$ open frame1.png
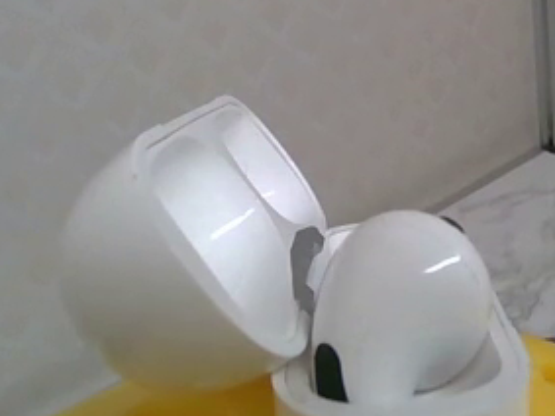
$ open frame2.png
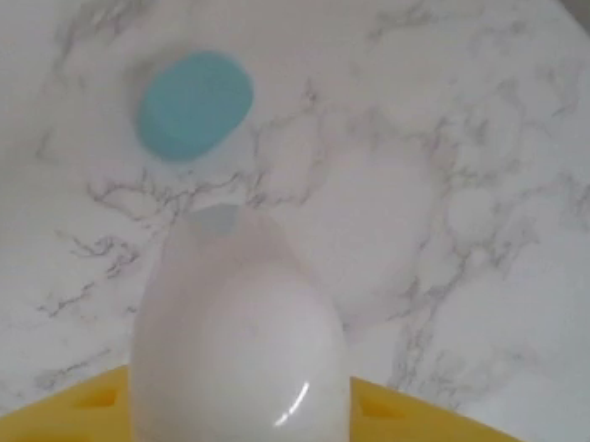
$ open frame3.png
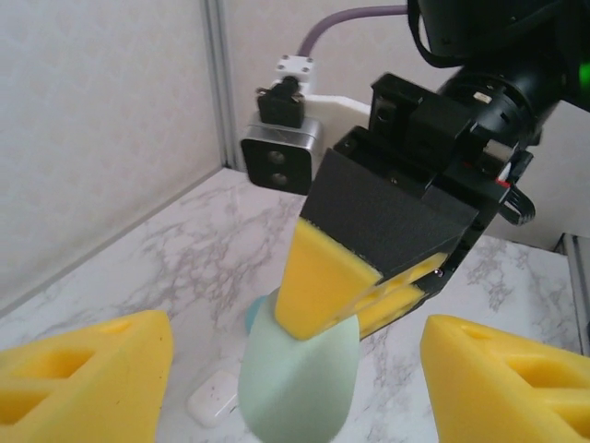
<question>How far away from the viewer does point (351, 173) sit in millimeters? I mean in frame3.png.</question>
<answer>138</answer>
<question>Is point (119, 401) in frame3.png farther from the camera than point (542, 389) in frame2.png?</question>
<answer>nope</answer>
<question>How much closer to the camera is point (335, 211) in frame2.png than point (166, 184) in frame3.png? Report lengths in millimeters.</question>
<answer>420</answer>
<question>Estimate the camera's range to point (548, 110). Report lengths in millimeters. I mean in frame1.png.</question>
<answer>949</answer>
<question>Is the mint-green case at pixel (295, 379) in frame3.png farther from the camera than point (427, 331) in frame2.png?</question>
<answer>nope</answer>
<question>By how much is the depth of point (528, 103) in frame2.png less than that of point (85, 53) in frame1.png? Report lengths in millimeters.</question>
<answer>159</answer>
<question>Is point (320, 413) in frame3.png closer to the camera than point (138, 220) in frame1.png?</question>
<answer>nope</answer>
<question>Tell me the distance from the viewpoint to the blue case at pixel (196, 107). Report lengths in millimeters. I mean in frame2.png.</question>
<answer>294</answer>
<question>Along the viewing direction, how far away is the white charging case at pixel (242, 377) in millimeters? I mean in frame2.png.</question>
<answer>57</answer>
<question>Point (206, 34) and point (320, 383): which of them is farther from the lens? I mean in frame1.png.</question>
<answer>point (206, 34)</answer>
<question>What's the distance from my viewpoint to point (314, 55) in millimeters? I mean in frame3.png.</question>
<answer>691</answer>
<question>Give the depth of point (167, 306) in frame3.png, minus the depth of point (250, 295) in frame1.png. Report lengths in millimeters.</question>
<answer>445</answer>
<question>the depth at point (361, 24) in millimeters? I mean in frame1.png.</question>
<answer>752</answer>
